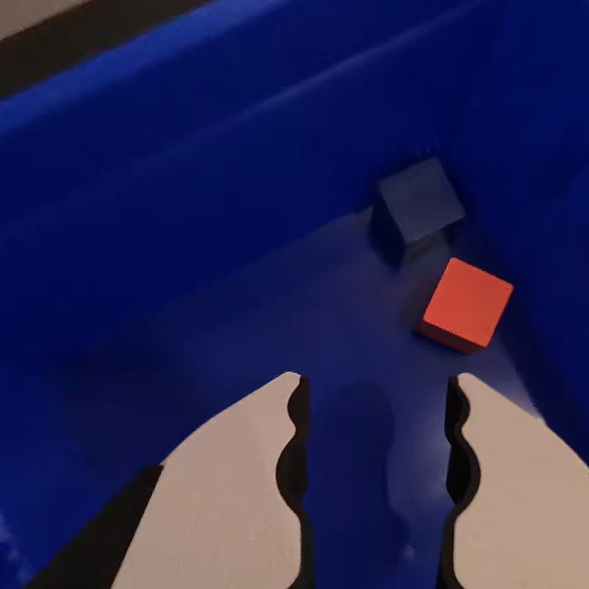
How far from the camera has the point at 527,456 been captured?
0.086 metres

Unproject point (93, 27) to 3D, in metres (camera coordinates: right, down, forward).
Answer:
(-0.074, -0.098, 0.250)

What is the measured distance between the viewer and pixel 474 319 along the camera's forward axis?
0.173 meters

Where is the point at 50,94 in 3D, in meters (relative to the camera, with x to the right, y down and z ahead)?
(-0.045, -0.036, 0.122)

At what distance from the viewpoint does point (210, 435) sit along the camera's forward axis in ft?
0.334

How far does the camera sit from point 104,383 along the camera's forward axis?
0.210 metres

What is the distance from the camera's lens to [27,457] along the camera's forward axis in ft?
0.589

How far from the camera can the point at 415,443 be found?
18.8cm

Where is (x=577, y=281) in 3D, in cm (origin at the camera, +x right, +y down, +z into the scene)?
(9.4, -0.3, 15.8)

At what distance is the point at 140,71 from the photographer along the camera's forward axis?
123 mm

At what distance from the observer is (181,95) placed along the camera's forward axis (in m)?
0.133

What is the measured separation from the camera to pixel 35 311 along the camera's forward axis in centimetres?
17.6
